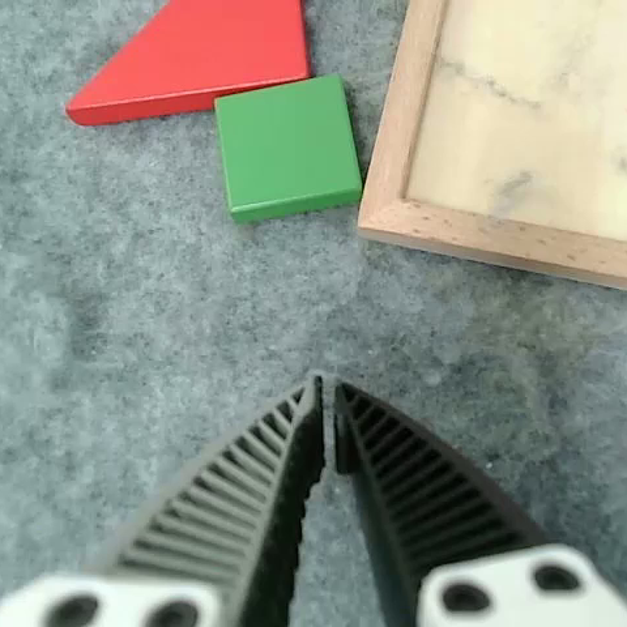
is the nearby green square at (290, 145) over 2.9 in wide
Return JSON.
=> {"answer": false}
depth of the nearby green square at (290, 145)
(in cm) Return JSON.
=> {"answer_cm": 16.6}
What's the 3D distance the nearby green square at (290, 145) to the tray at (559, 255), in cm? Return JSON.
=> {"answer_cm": 7.9}
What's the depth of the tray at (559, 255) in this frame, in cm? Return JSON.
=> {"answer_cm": 15.6}
